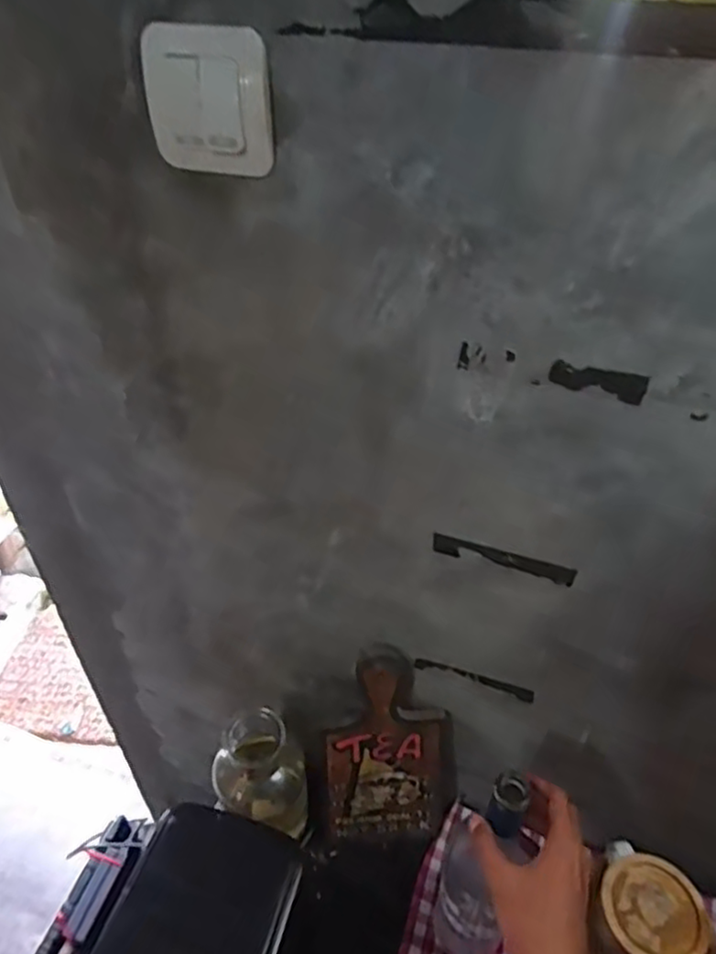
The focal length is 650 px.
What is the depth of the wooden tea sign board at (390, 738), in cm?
73.5
